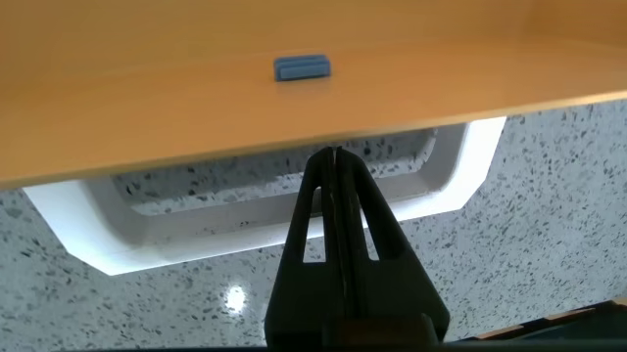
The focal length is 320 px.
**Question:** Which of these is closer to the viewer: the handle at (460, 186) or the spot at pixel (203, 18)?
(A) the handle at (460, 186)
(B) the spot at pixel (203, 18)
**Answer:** B

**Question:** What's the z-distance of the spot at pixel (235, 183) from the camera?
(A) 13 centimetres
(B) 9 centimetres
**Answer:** A

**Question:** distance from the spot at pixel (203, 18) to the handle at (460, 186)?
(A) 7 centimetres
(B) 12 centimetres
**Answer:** B

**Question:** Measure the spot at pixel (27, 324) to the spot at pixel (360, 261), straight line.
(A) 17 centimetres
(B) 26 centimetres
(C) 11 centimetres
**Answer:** A

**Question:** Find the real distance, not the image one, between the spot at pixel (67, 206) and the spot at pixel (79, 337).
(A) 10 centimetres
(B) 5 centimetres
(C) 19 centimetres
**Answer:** A

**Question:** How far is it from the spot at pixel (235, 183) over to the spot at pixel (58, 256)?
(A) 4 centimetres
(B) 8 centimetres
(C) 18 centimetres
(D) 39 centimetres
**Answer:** B

